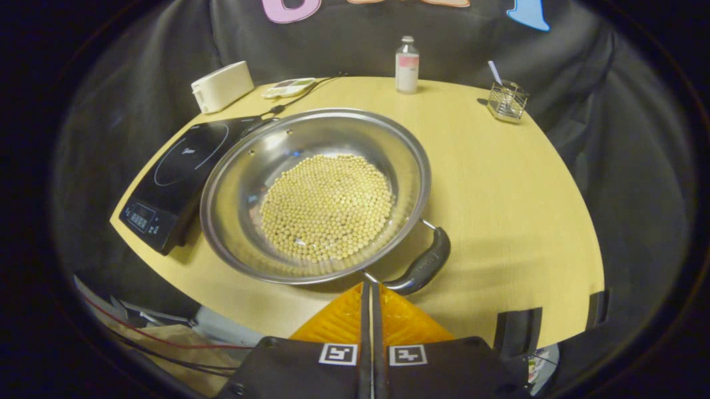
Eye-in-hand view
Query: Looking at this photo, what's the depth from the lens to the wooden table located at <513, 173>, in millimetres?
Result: 291 mm
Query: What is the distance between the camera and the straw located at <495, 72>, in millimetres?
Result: 364 mm
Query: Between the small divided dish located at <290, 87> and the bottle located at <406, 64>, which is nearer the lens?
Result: the bottle
